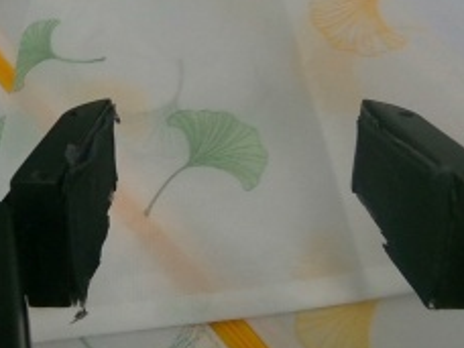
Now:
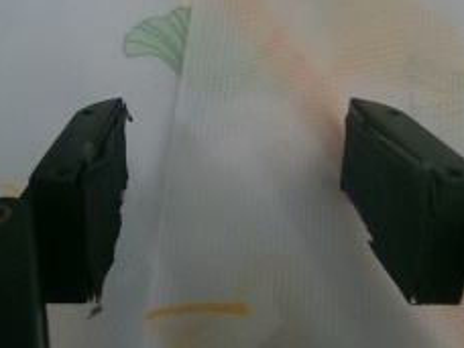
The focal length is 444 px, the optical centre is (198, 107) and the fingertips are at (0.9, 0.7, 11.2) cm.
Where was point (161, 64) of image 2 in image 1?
out of view
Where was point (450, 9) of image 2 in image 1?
[136, 85]
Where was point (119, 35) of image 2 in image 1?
out of view
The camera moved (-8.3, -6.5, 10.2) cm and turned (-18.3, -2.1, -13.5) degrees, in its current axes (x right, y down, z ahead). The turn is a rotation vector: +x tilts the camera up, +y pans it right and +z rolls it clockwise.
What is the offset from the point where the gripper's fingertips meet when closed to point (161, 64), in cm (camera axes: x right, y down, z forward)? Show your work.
Same point in image 1: out of view, so can't triangulate
Depth by eye ≈ 12.4 cm
Right of the camera = (x − centre x) × depth / focal length = (161 − 198) × 12.4 / 444 = -1.0 cm
Down from the camera = (y − centre y) × depth / focal length = (64 − 107) × 12.4 / 444 = -1.2 cm
From the fingertips = (right, down, depth) − fingertips = (-1.0, -1.2, 12.4) − (0.9, 0.7, 11.2) = (-1.9, -1.9, 1.2) cm
Between the fingers? no
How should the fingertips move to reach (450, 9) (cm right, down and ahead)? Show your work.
Same point in image 1: (136, 85)
Lens distortion: small
Without the rotation = (136, 85) rotated by (18.3, 2.1, 13.5) degrees = (173, -76)
Disparity in x = 173 − 450 = -277 px
Pixels from centre = 173 − 198 = -25 px
Depth = (focal length × move right − pixels from centre × move ahead) / disparity = (444 × (-8.3) − (-25) × 10.2) / (-277) = (-3685.2 − (-255)) / (-277) = -3430.2 / (-277) = 12.4 cm
Right of the camera = (x − centre x) × depth / focal length = (450 − 198) × 12.4 / 444 = 7.0 cm
Down from the camera = (y − centre y) × depth / focal length = (9 − 107) × 12.4 / 444 = -2.7 cm
From the fingertips = (right, down, depth) − fingertips = (7.0, -2.7, 12.4) − (0.9, 0.7, 11.2) = (6.1, -3.4, 1.2) cm
Between the fingers? no
